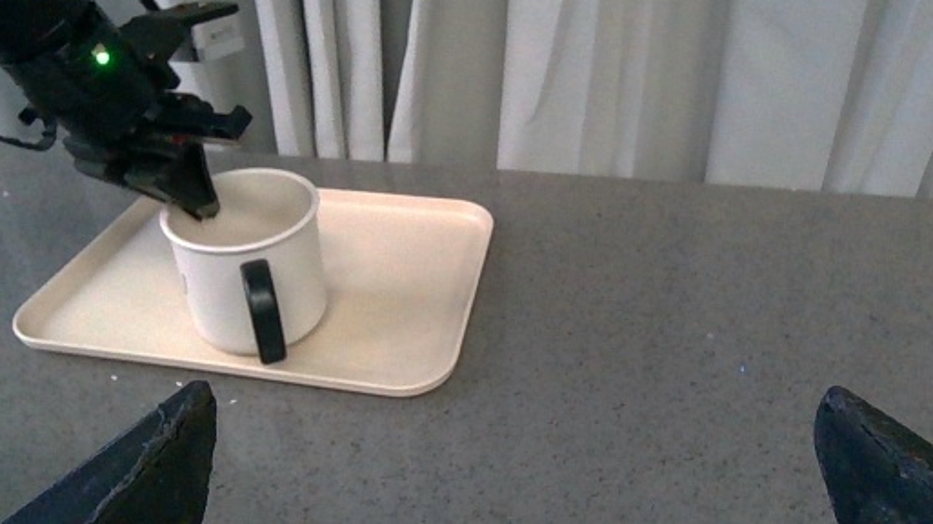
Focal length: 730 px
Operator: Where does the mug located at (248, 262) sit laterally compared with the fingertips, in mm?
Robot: 128 mm to the left, approximately.
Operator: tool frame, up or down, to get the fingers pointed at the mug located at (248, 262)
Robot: The gripper should go down.
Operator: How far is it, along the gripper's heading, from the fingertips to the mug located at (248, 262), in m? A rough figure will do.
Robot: Around 0.28 m forward.
